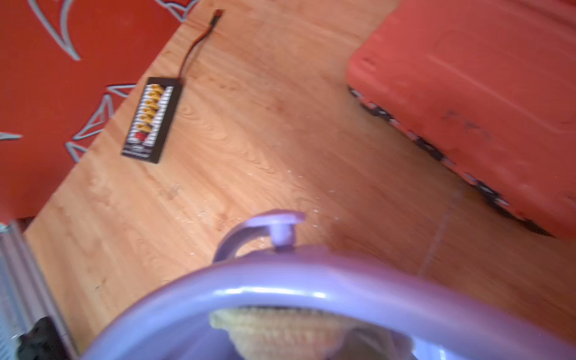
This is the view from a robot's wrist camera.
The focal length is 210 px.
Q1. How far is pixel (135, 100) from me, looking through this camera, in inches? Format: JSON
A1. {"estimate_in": 16.7}

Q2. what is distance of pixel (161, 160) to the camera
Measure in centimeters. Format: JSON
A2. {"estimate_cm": 37.4}

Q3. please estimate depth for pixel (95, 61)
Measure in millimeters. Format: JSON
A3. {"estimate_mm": 390}

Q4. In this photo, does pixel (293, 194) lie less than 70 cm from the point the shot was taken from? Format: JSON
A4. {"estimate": true}

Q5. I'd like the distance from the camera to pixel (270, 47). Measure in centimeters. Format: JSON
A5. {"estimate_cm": 36.2}

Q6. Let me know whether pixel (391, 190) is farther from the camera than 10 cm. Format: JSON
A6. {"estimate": true}

